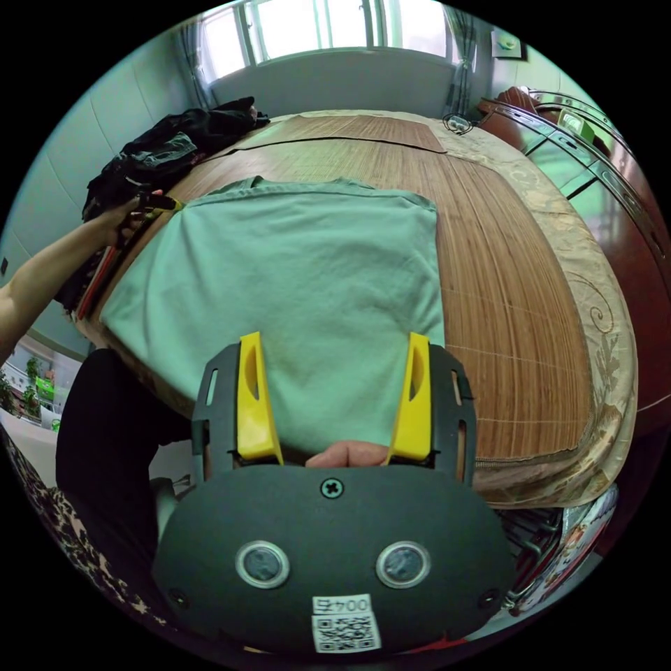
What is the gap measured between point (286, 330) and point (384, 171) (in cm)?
43.8

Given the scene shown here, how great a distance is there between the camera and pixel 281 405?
0.167 m

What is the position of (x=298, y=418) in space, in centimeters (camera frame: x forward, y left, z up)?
(16.1, 3.4, -6.7)

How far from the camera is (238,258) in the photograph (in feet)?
0.797

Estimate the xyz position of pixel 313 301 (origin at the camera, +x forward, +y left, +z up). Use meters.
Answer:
(0.205, 0.025, 0.042)

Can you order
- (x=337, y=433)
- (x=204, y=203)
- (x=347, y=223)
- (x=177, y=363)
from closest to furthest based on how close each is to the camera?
(x=337, y=433), (x=177, y=363), (x=347, y=223), (x=204, y=203)

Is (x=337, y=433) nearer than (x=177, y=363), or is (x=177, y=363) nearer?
(x=337, y=433)

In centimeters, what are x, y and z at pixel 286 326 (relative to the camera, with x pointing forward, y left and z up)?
(19.7, 5.2, 1.5)

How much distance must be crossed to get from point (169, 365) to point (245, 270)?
0.521ft

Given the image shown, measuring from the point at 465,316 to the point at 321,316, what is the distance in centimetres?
16.9

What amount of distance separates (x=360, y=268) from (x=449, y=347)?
0.133 meters

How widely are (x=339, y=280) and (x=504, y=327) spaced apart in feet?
0.707

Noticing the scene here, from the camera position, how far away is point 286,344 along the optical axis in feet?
0.623

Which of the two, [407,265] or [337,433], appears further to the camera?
[407,265]

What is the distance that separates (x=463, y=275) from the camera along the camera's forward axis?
0.745 ft

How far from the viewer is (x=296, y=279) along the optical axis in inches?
8.57

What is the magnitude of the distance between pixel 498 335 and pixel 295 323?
0.789 feet

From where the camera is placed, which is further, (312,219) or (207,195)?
(207,195)

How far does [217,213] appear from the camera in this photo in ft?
0.998

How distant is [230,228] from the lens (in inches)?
10.90

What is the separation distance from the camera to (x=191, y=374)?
18.6 cm

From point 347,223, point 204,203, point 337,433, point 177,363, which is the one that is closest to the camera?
point 337,433

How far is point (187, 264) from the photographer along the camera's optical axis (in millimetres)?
257
